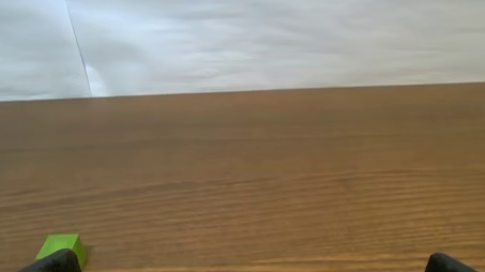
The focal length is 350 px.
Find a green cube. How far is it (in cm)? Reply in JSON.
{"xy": [72, 239], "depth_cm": 30.2}
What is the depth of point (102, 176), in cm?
42.7
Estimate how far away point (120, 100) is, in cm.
61.3
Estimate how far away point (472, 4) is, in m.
0.570
